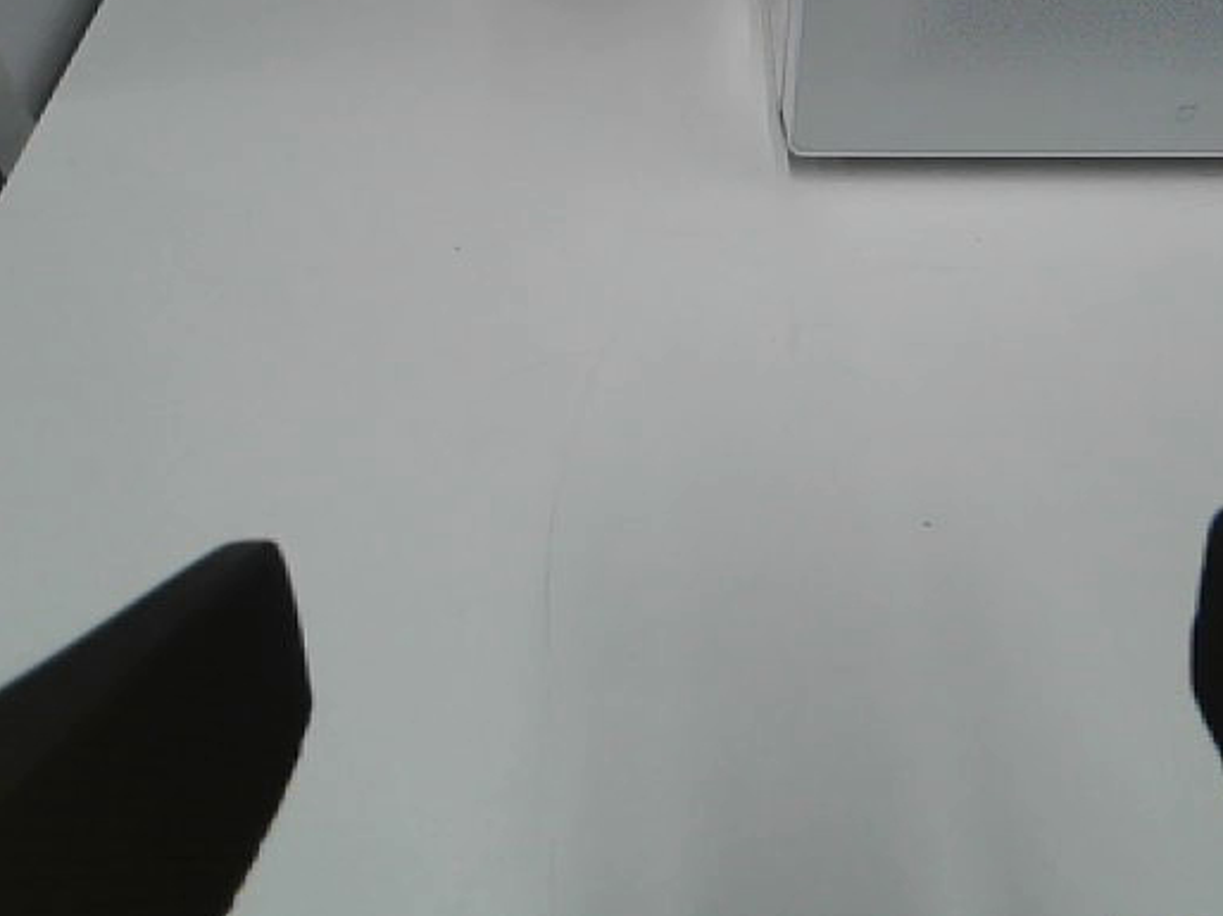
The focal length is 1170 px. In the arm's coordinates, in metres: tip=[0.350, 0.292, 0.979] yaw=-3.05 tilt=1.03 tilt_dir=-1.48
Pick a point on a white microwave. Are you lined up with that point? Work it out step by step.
White microwave: at (981, 1)
Where the gripper would land if lowered vertically: below the image
Offset right in the image: about 0.098 m
Offset up in the image: about 0.366 m
Image right, in the arm's axes = (cos(yaw), sin(yaw)) = (cos(-3.05), sin(-3.05)) = (-0.996, -0.091)
Image up, in the arm's axes = (-sin(yaw), cos(yaw)) = (0.091, -0.996)
Move = offset right * image right + offset up * image up = 0.098 * (-0.996, -0.091) + 0.366 * (0.091, -0.996) = (-0.064, -0.373) m
Target = tip + move = (0.350, 0.292) + (-0.064, -0.373) = (0.286, -0.081) m
Length of the move = sqrt((-0.064)^2 + (-0.373)^2) = 0.378 m
Lined up (within 0.02 m)? 0.378 >= 0.02, so no
